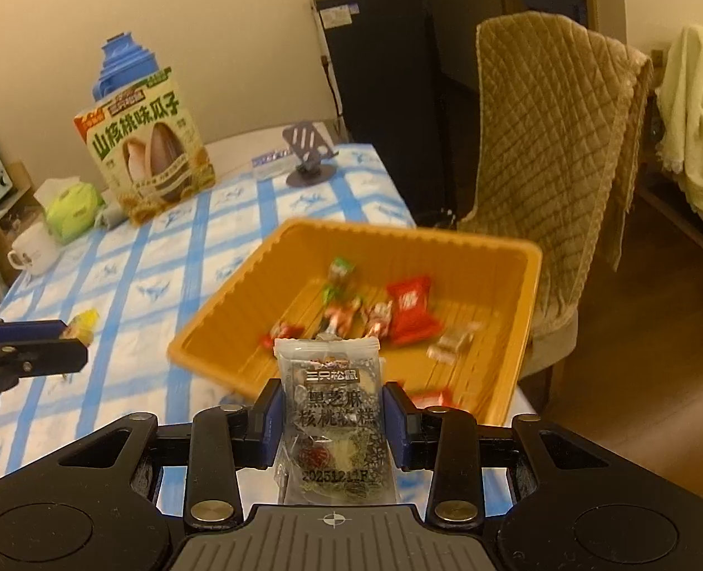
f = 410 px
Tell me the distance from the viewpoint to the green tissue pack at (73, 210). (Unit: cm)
Roughly 73.5 centimeters from the viewpoint.
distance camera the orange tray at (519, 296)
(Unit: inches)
Around 12.1 inches.
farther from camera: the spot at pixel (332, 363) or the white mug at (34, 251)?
The white mug at (34, 251) is further.
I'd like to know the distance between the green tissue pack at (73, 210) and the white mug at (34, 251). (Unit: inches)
My estimate is 5.5 inches.
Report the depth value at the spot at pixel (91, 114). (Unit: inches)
Somewhere near 21.6 inches.
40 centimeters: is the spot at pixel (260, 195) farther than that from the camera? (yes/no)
Yes.
